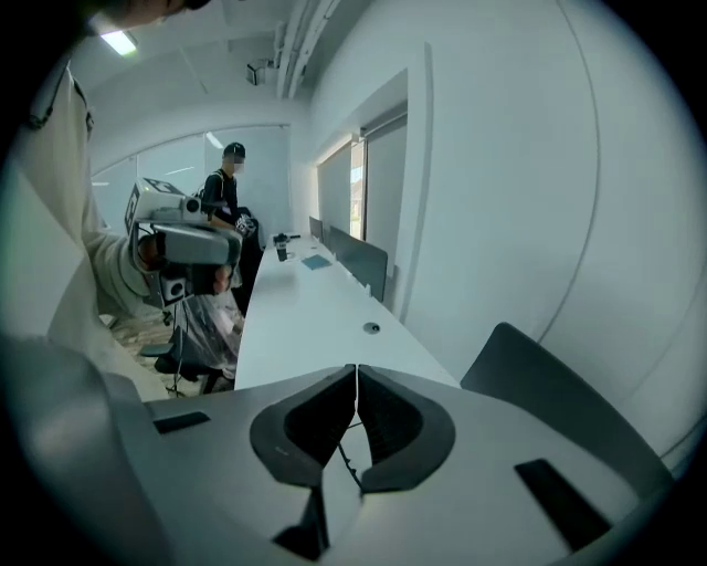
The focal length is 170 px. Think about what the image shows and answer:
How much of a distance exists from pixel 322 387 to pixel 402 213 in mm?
660

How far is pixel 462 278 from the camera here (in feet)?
1.483

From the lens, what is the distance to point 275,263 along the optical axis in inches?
46.81

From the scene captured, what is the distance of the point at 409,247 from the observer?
624 mm

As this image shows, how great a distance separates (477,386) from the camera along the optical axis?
0.319 m

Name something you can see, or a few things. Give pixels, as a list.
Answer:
- glasses (345, 453)
- person (228, 188)

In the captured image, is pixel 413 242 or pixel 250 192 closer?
pixel 413 242

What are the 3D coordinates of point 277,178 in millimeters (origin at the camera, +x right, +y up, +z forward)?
(-1144, 1558, 2053)

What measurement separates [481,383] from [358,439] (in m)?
0.312

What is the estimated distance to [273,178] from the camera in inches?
79.75

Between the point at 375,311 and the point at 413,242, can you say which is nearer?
the point at 413,242

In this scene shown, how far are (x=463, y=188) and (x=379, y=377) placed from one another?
0.523 metres

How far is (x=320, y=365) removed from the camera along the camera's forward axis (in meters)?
0.466

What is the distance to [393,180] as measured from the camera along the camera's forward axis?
3.007ft

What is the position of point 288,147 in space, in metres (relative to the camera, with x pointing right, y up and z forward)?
(-0.976, 1.994, 1.906)

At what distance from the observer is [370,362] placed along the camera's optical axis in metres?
0.488

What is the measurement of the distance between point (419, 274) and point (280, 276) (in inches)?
31.83

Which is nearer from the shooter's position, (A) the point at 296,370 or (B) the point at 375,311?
(A) the point at 296,370
